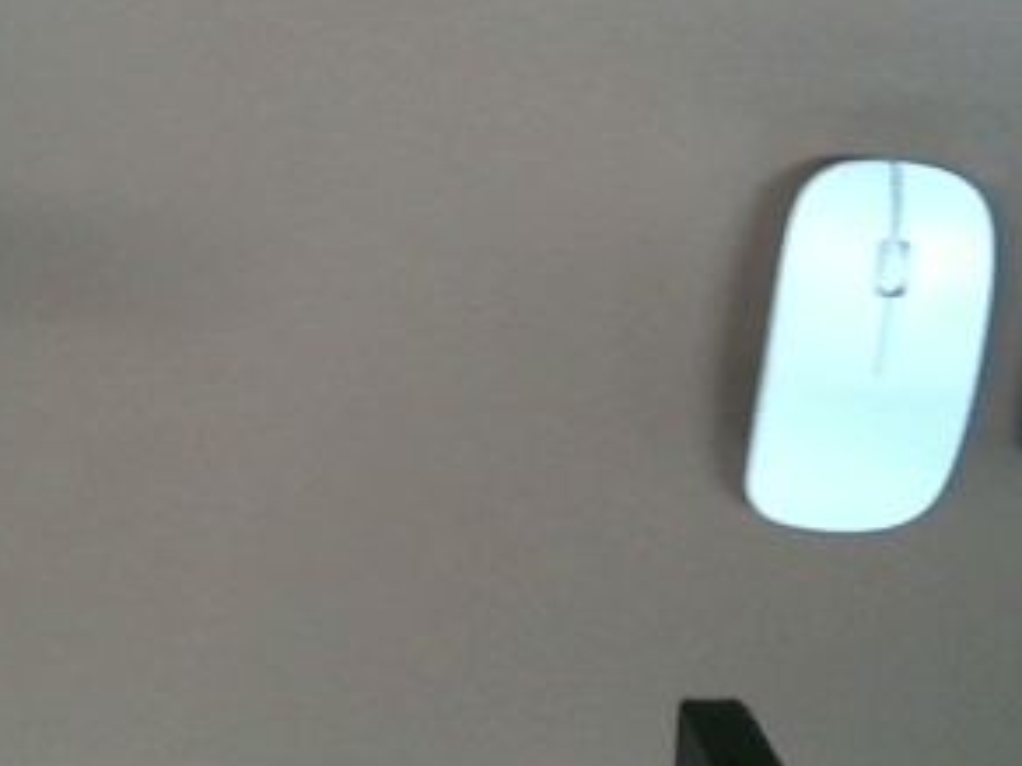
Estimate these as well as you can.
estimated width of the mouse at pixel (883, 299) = 0.06 metres.
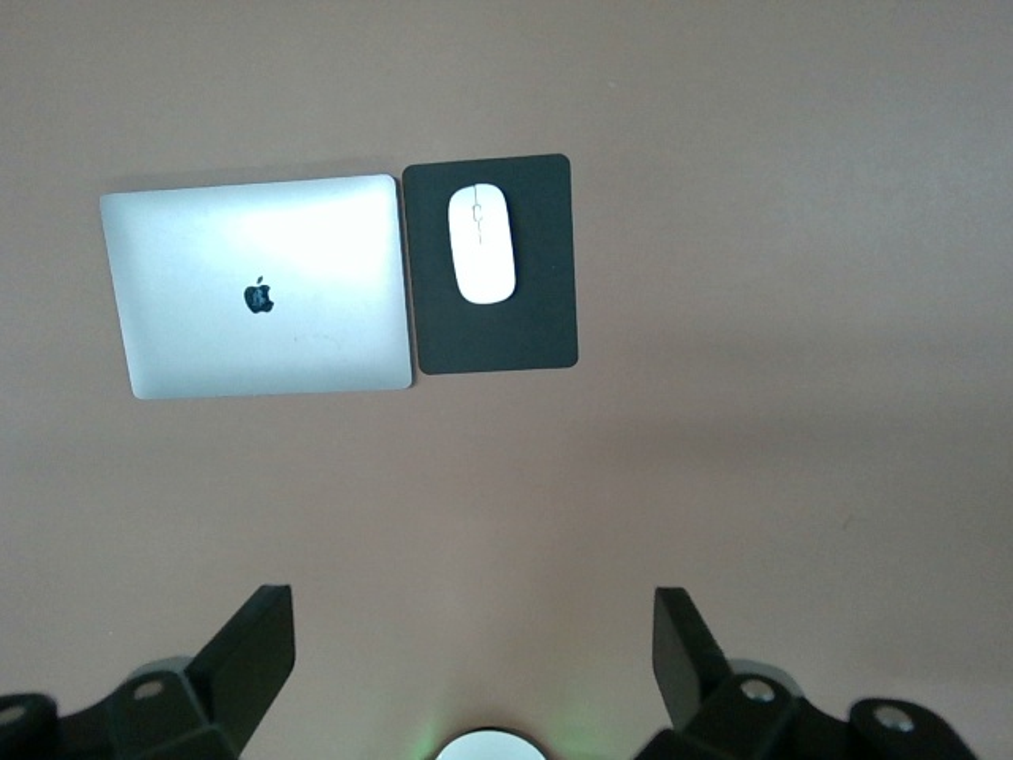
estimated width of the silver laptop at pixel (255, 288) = 0.21 metres.
